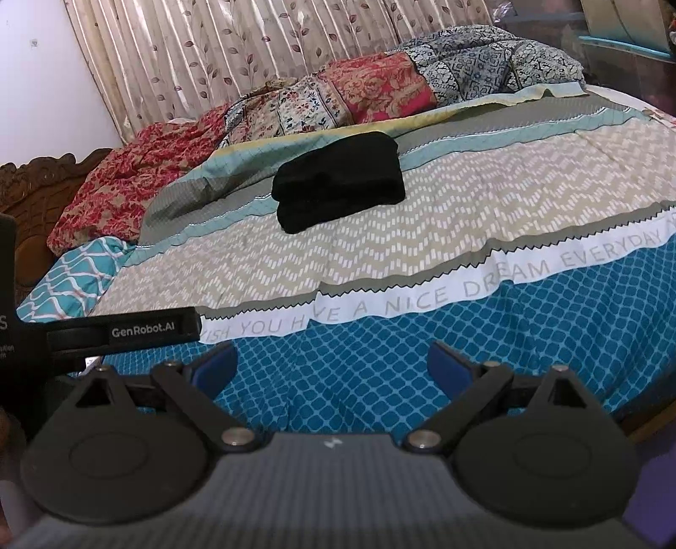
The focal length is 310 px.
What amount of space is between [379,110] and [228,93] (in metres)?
0.931

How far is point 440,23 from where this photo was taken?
1.053 metres

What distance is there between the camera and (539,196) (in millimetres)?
318

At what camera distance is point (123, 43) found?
1.041m

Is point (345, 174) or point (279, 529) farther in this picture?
point (345, 174)

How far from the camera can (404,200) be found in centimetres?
44.6

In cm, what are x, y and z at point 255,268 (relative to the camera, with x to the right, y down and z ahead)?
(-11.1, -0.3, 45.0)

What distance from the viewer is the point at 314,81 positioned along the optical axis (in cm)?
91.7

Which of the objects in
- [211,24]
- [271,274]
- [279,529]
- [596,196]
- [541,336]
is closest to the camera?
[279,529]

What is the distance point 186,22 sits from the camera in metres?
1.040

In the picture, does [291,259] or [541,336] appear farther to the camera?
[291,259]

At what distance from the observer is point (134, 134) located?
133.3cm

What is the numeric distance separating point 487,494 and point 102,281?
0.969 metres

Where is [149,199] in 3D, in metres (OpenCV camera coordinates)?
(-0.610, -0.239, 0.910)

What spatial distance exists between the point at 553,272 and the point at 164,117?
1.713m

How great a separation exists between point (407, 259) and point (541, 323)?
0.561ft

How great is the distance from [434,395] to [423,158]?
17.47 inches

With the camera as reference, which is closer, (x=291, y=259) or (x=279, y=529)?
(x=279, y=529)

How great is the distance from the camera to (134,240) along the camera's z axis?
0.855 meters

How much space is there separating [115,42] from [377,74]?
4.865 ft

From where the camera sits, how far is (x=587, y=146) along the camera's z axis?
0.349 m

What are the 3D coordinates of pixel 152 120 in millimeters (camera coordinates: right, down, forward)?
(-941, -788, 1317)

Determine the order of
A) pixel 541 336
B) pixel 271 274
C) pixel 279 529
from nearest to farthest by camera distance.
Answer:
pixel 279 529
pixel 541 336
pixel 271 274
